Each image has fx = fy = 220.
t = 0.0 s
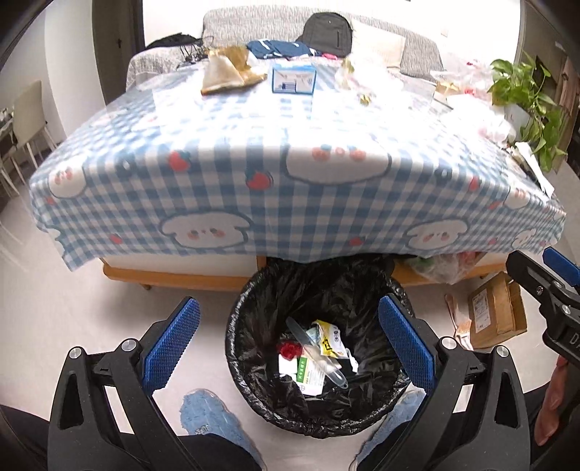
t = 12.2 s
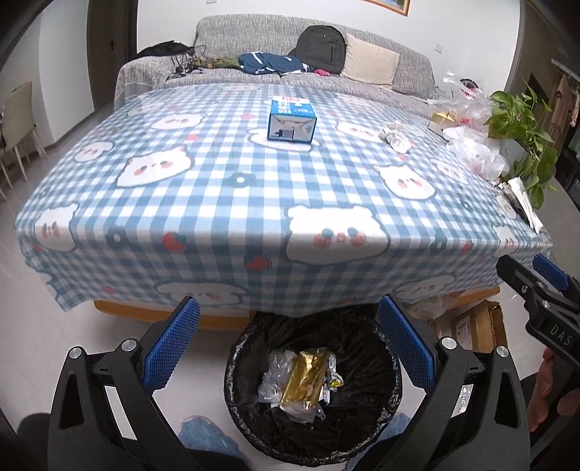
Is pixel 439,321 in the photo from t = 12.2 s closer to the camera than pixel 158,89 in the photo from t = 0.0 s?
no
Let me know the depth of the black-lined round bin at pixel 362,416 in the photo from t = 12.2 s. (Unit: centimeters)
27 centimeters
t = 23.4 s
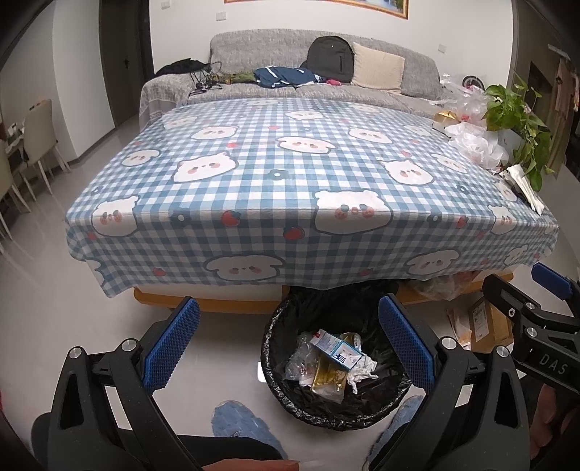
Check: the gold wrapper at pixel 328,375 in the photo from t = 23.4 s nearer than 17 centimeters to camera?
no
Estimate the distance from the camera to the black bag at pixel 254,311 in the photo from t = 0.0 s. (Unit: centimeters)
33 centimeters
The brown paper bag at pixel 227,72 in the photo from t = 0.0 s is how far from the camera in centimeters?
25 centimeters
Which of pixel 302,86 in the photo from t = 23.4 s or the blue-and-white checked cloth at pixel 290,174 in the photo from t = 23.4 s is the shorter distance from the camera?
the blue-and-white checked cloth at pixel 290,174 in the photo from t = 23.4 s
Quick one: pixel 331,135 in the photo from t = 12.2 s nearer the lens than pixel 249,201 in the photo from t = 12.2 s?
no
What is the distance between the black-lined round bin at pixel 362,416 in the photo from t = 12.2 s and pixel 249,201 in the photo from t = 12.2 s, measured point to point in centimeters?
38 centimeters
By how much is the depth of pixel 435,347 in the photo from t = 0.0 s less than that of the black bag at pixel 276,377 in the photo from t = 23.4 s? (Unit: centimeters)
24 centimeters
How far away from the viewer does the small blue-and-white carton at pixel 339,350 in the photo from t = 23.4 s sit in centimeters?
38 centimeters
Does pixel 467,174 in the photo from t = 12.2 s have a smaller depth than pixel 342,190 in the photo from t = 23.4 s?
no
